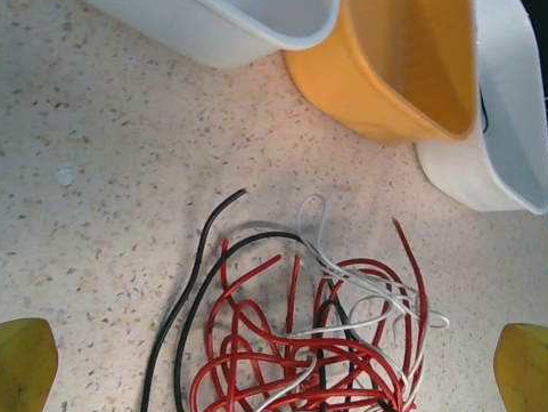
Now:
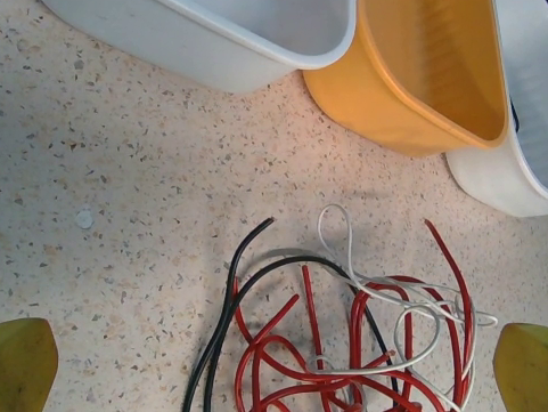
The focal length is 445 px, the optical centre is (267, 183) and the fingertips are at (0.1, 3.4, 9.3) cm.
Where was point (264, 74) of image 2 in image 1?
[248, 52]
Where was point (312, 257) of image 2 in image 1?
[283, 233]
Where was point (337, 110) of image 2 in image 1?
[316, 93]
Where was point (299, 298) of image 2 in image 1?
[266, 268]
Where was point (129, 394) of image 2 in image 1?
[98, 344]
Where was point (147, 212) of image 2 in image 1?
[126, 175]
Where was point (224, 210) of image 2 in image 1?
[200, 180]
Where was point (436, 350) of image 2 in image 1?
[391, 330]
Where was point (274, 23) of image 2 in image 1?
[261, 3]
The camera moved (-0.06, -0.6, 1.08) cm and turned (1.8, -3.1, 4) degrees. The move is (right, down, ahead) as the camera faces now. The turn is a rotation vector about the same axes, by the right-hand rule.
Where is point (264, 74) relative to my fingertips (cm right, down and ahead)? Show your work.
In image 1: (248, 52)
Lens distortion: small
Corrected for the turn = (248, 52) rotated by (-1.8, 3.1, -4) degrees = (264, 68)
Parallax in y = 68 - 74 = -6 px, too small to triangulate
Depth ~ 21.3 cm
Right of the camera = (x - centre x) * depth / focal length = (264 - 267) * 21.3 / 445 = -0.1 cm
Down from the camera = (y - centre y) * depth / focal length = (74 - 183) * 21.3 / 445 = -5.2 cm
Offset = (right, down, depth) - fingertips = (-0.1, -5.2, 21.3) - (0.1, 3.4, 9.3) = (-0.2, -8.6, 12.0) cm
Between the fingers? no
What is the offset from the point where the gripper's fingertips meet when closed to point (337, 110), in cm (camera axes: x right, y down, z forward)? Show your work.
In image 1: (316, 93)
Lens distortion: small
Corrected for the turn = (316, 93) rotated by (-1.8, 3.1, -4) degrees = (334, 103)
Parallax in y = 103 - 110 = -7 px, too small to triangulate
Depth ~ 27.9 cm
Right of the camera = (x - centre x) * depth / focal length = (337 - 267) * 27.9 / 445 = 4.4 cm
Down from the camera = (y - centre y) * depth / focal length = (110 - 183) * 27.9 / 445 = -4.6 cm
Offset = (right, down, depth) - fingertips = (4.4, -4.6, 27.9) - (0.1, 3.4, 9.3) = (4.3, -8.0, 18.6) cm
Between the fingers? no
